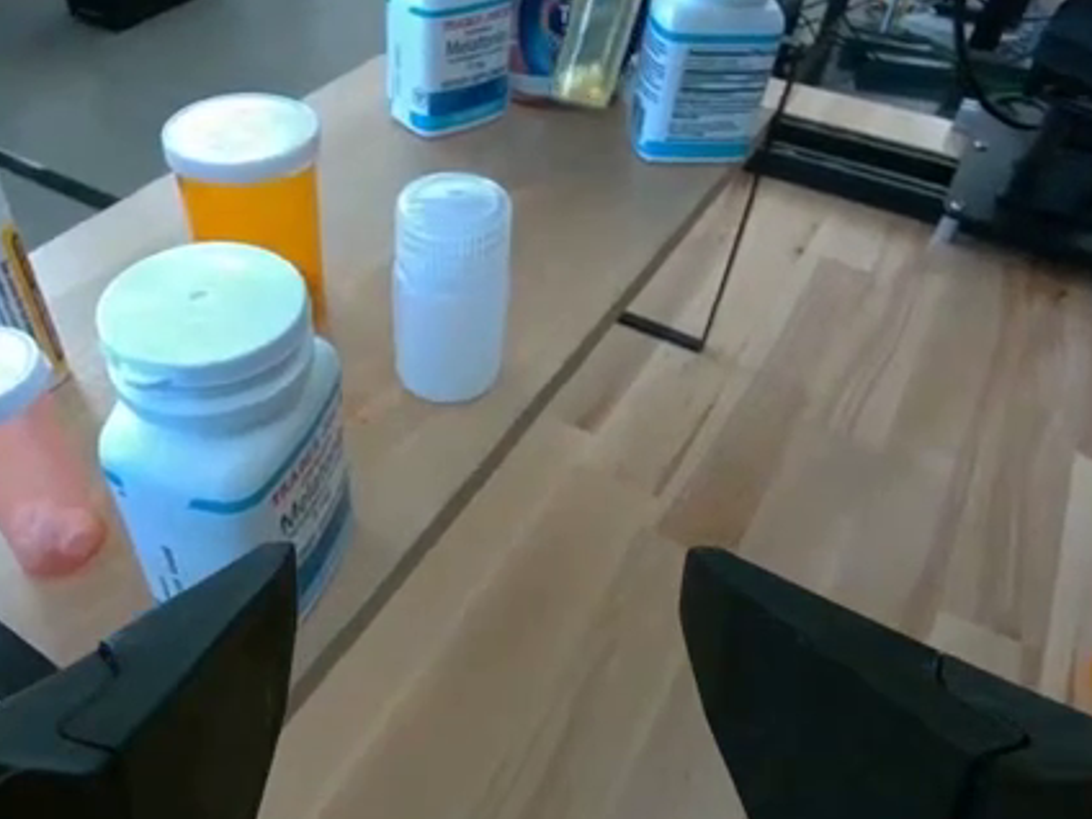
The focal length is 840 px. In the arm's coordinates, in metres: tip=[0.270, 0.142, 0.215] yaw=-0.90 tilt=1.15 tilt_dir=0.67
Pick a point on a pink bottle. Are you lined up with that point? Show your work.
Pink bottle: pixel (16, 449)
Spot straight below the gripper: below the picture
Offset right in the picture ≈ -0.101 m
Offset up in the picture ≈ 0.064 m
Picture right, in the arm's axes = (cos(yaw), sin(yaw)) = (cos(-0.90), sin(-0.90)) = (0.622, -0.783)
Picture up, in the arm's axes = (-sin(yaw), cos(yaw)) = (0.783, 0.622)
Move = offset right * picture right + offset up * picture up = -0.101 * (0.622, -0.783) + 0.064 * (0.783, 0.622) = (-0.013, 0.119) m
Target = tip + move = (0.270, 0.142) + (-0.013, 0.119) = (0.257, 0.261) m
Length of the move = sqrt((-0.013)^2 + 0.119^2) = 0.120 m
Lined up (within 0.02 m)? 0.120 >= 0.02, so no
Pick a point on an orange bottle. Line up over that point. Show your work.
Orange bottle: pixel (248, 207)
Spot straight below the gripper: below the picture
Offset right in the picture ≈ -0.064 m
Offset up in the picture ≈ 0.156 m
Picture right, in the arm's axes = (cos(yaw), sin(yaw)) = (cos(-0.90), sin(-0.90)) = (0.622, -0.783)
Picture up, in the arm's axes = (-sin(yaw), cos(yaw)) = (0.783, 0.622)
Move = offset right * picture right + offset up * picture up = -0.064 * (0.622, -0.783) + 0.156 * (0.783, 0.622) = (0.082, 0.147) m
Target = tip + move = (0.270, 0.142) + (0.082, 0.147) = (0.352, 0.289) m
Length of the move = sqrt(0.082^2 + 0.147^2) = 0.168 m
Already lined up (within 0.02 m)? 0.168 >= 0.02, so no
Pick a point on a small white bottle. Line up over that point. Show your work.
Small white bottle: pixel (451, 282)
Spot straight below the gripper: below the picture
Offset right in the picture ≈ -0.005 m
Offset up in the picture ≈ 0.128 m
Picture right, in the arm's axes = (cos(yaw), sin(yaw)) = (cos(-0.90), sin(-0.90)) = (0.622, -0.783)
Picture up, in the arm's axes = (-sin(yaw), cos(yaw)) = (0.783, 0.622)
Move = offset right * picture right + offset up * picture up = -0.005 * (0.622, -0.783) + 0.128 * (0.783, 0.622) = (0.097, 0.084) m
Target = tip + move = (0.270, 0.142) + (0.097, 0.084) = (0.367, 0.226) m
Length of the move = sqrt(0.097^2 + 0.084^2) = 0.128 m
Already lined up (within 0.02 m)? 0.128 >= 0.02, so no
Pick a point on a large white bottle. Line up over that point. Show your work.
Large white bottle: pixel (222, 418)
Spot straight below the gripper: below the picture
Offset right in the picture ≈ -0.048 m
Offset up in the picture ≈ 0.046 m
Picture right, in the arm's axes = (cos(yaw), sin(yaw)) = (cos(-0.90), sin(-0.90)) = (0.622, -0.783)
Picture up, in the arm's axes = (-sin(yaw), cos(yaw)) = (0.783, 0.622)
Move = offset right * picture right + offset up * picture up = -0.048 * (0.622, -0.783) + 0.046 * (0.783, 0.622) = (0.006, 0.066) m
Target = tip + move = (0.270, 0.142) + (0.006, 0.066) = (0.276, 0.208) m
Length of the move = sqrt(0.006^2 + 0.066^2) = 0.066 m
Already lined up (within 0.02 m)? 0.066 >= 0.02, so no
